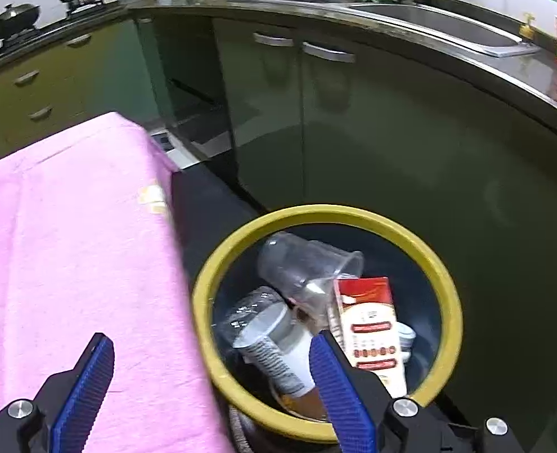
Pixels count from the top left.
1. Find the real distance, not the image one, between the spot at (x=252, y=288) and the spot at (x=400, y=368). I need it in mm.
161 mm
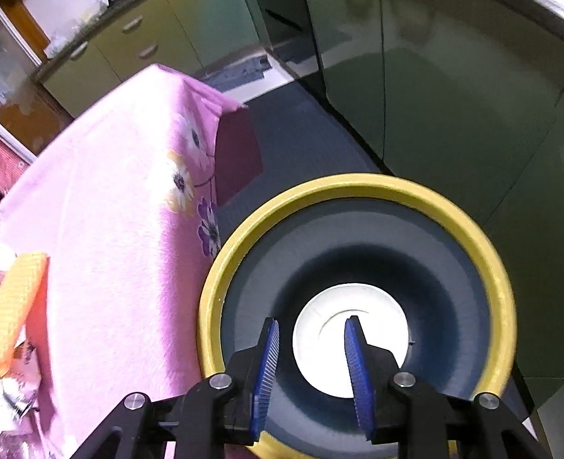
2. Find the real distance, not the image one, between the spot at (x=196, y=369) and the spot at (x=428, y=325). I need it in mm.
182 mm
